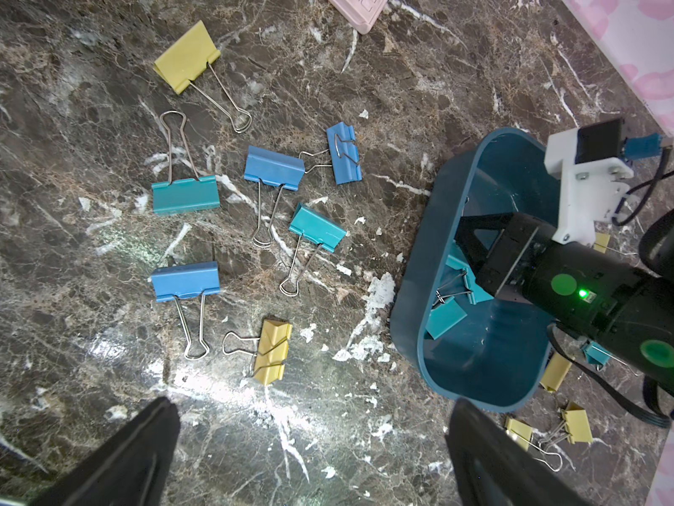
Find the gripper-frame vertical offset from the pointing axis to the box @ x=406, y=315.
8.5 cm down
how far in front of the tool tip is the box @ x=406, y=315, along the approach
15.4 cm
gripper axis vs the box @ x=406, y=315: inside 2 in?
No
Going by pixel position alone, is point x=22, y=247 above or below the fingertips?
Above
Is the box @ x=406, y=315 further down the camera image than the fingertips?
No
